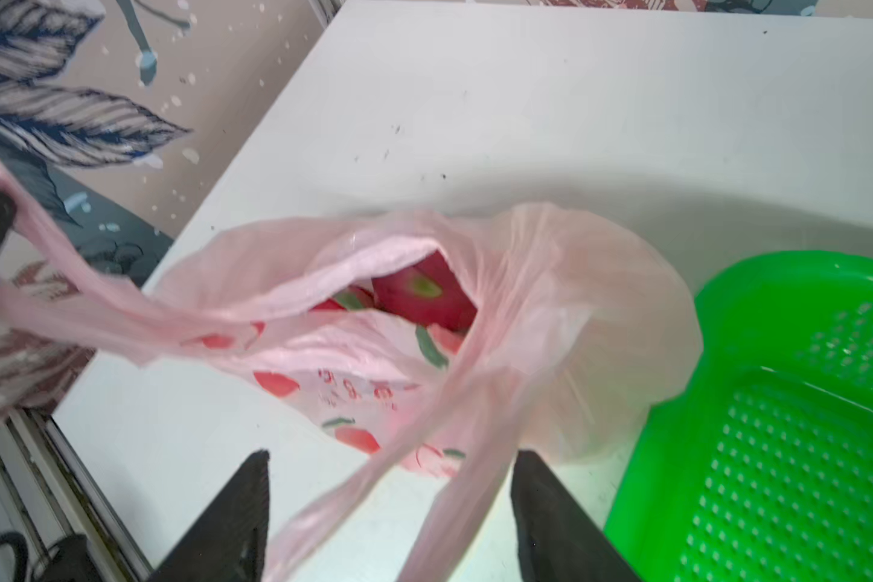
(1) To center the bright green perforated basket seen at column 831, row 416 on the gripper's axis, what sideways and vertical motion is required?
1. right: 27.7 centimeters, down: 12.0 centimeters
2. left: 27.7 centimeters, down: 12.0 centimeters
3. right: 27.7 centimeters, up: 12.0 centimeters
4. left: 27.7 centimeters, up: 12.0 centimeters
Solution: 1
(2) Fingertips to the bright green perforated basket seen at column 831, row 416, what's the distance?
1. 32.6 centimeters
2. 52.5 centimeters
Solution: 1
